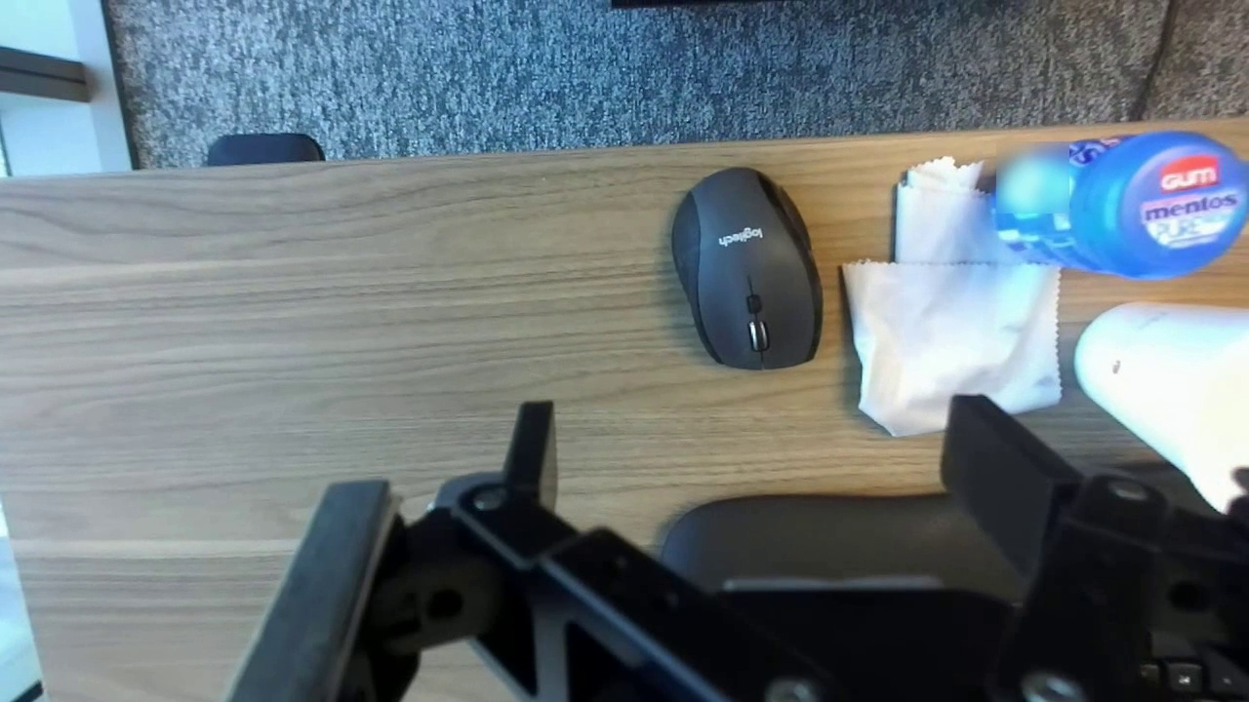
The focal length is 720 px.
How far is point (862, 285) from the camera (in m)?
0.369
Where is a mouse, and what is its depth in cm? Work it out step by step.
Location: (746, 273)
Opposite edges: (715, 173), (779, 367)
Apparent size = √((779 - 715)² + (367 - 173)²) = 204 px
True size ≈ 10.3 cm
Distance = focal length × true size / apparent size = 720 × 10.3 / 204 = 36.4 cm
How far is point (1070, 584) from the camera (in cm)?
8.7
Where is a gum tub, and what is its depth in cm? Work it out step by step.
Location: (1132, 214)
Opposite edges: (1119, 136), (1119, 275)
Apparent size = 275 - 136 = 139 px
True size ≈ 5.4 cm
Distance = focal length × true size / apparent size = 720 × 5.4 / 139 = 28.0 cm
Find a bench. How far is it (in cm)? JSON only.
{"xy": [322, 342], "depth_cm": 41.1}
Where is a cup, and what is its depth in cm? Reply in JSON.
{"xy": [1181, 384], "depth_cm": 28.3}
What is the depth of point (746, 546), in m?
0.396
